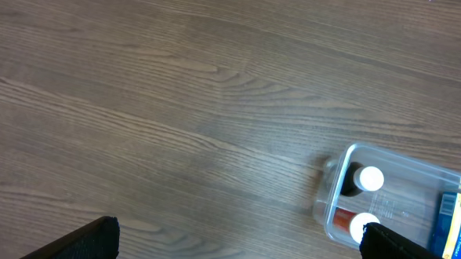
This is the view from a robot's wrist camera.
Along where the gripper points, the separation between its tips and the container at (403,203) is 0.263 m.
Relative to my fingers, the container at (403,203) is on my right.
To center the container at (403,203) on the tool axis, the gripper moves 0.273 m right and 0.206 m down.
